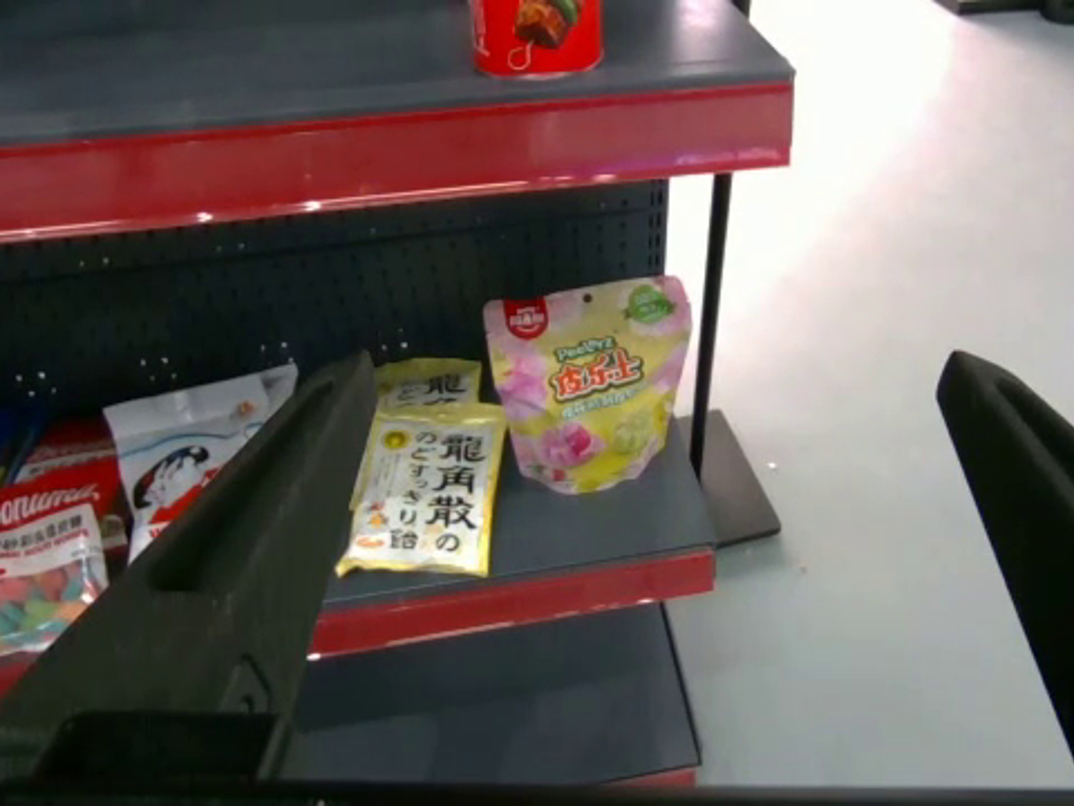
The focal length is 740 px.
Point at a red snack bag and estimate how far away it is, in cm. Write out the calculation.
Position in the image: (41, 522)
Opposite edges: (28, 650), (55, 471)
Span in the image = √((55 - 28)² + (650 - 471)²) = 181 px
True span ≈ 16.4 cm
Depth = focal length × true span / span in the image = 740 × 16.4 / 181 = 67.0 cm
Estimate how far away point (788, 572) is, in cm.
129.8
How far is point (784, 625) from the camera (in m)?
1.231
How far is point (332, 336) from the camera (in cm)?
81.4
